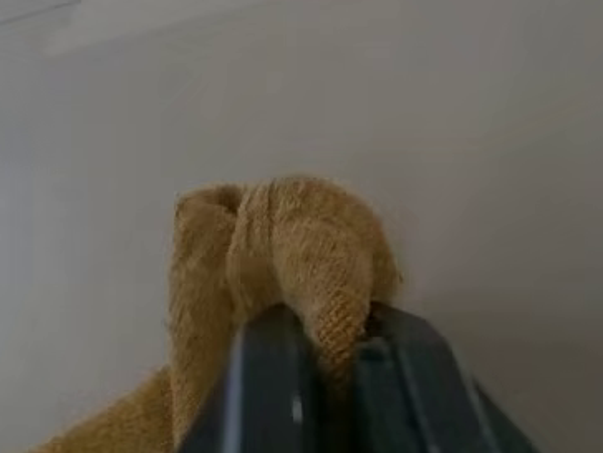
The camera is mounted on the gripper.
Estimate the distance between the camera and the point at [136, 17].
(A) 10.6cm
(B) 23.0cm
(C) 4.9cm
B
Tell me the distance between the point at [363, 58] and the point at [27, 70].
(A) 10.3cm
(B) 29.3cm
(C) 14.5cm
(D) 20.6cm
C
Any idea how far the point at [50, 100] is from the point at [264, 234]?
(A) 15.6cm
(B) 22.3cm
A
The point at [237, 263] is how far from the point at [310, 369]?
(A) 20.8cm
(B) 10.8cm
(C) 2.9cm
(D) 5.6cm
C
